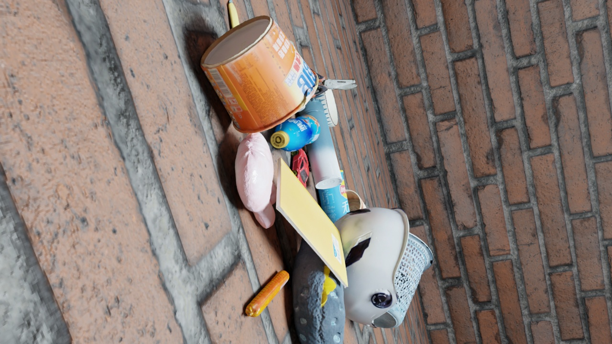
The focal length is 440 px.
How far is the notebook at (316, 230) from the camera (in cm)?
75.3
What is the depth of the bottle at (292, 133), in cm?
88.4
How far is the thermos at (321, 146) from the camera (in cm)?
101.9
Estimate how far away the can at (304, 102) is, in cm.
92.4
